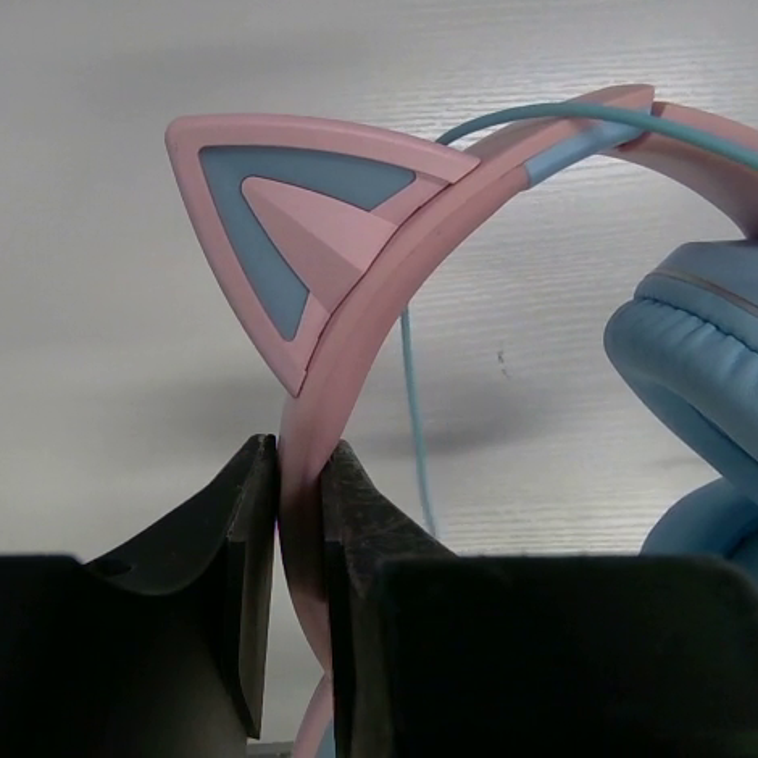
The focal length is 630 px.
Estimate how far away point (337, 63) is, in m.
0.29
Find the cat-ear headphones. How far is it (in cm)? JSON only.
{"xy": [324, 221], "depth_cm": 11.1}
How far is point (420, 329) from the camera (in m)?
0.30
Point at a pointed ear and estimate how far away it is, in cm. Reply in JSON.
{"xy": [295, 200], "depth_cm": 11.0}
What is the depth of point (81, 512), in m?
0.32
